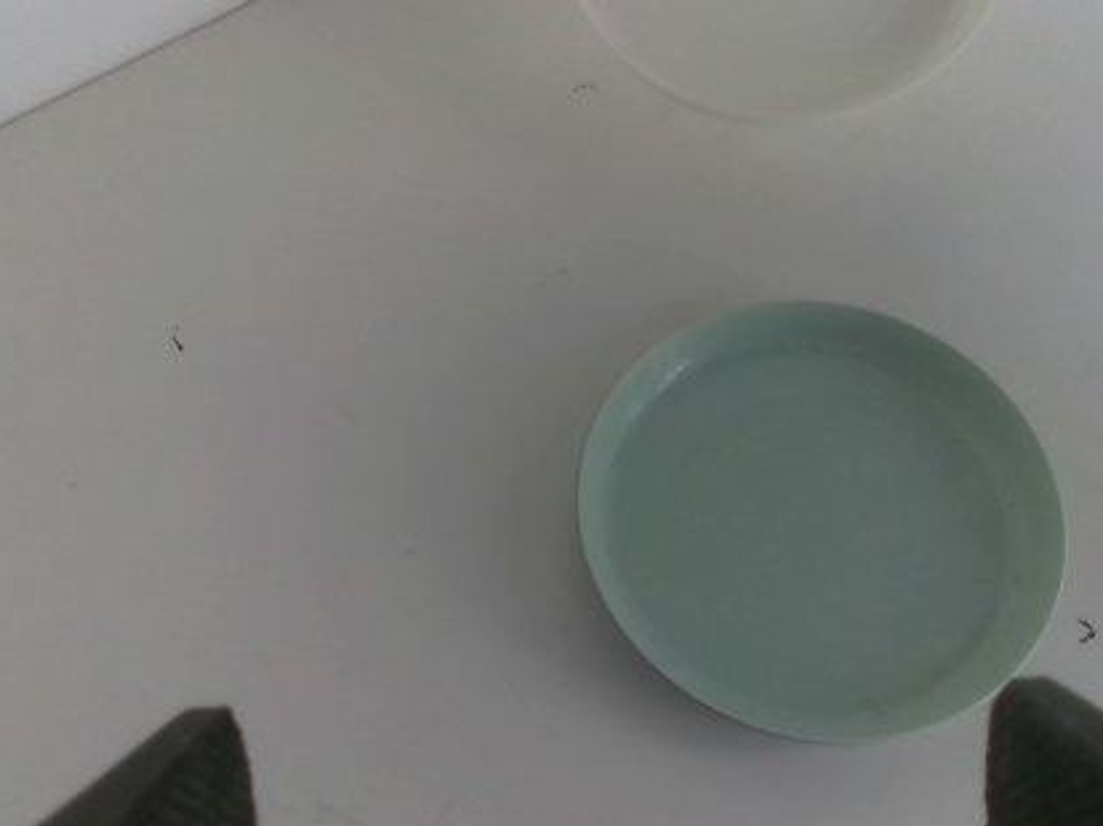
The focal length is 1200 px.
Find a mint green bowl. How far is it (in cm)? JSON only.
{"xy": [821, 507], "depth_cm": 48.8}
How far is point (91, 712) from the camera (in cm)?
44.0
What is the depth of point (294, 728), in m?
0.440
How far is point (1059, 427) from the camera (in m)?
0.521
